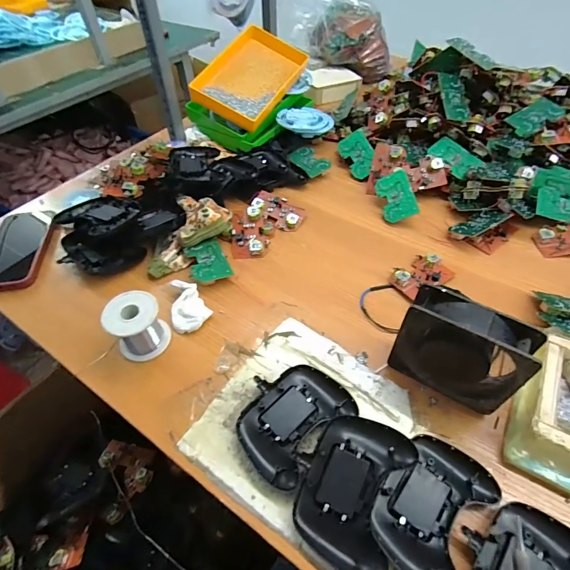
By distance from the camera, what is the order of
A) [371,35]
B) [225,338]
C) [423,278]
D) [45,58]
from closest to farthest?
1. [225,338]
2. [423,278]
3. [371,35]
4. [45,58]

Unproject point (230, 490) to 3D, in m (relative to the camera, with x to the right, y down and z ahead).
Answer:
(-0.054, 0.202, 0.350)

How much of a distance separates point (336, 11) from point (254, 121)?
0.53 meters

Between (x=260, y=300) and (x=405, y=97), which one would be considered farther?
(x=405, y=97)

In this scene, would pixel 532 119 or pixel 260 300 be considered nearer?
pixel 260 300

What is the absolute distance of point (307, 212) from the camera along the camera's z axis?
612 millimetres

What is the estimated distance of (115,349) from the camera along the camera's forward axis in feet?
1.50

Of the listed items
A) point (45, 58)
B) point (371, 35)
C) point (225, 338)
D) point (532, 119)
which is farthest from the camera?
point (45, 58)

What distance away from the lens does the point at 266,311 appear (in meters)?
0.49

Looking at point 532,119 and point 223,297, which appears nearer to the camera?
point 223,297

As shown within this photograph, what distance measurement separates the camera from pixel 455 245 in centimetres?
56.6

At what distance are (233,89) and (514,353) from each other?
2.292 feet

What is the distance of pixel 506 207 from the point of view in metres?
0.57

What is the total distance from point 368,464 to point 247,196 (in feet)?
1.55

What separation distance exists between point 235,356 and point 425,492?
9.69 inches

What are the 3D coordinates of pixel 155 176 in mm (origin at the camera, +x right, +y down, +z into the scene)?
(-236, -197, 649)

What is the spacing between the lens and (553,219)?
1.898ft

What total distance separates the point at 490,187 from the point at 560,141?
17.6cm

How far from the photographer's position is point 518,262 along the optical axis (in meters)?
0.55

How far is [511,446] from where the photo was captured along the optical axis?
0.36 meters

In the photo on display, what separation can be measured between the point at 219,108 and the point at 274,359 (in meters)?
0.54

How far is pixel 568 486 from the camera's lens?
341 mm

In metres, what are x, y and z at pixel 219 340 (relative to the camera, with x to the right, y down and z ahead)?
(-0.084, 0.071, 0.459)
